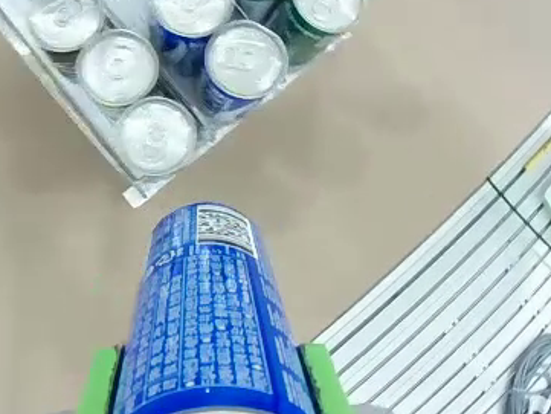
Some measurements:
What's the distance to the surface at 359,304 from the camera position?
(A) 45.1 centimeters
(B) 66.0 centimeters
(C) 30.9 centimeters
(B) 66.0 centimeters
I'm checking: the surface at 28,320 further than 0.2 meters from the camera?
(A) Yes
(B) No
(A) Yes
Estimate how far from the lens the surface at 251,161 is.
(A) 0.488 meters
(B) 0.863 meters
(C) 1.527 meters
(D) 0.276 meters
(A) 0.488 meters
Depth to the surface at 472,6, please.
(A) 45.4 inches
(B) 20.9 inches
(B) 20.9 inches
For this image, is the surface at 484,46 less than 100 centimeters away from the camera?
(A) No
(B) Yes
(B) Yes
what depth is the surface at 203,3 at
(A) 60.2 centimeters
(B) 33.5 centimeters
(B) 33.5 centimeters
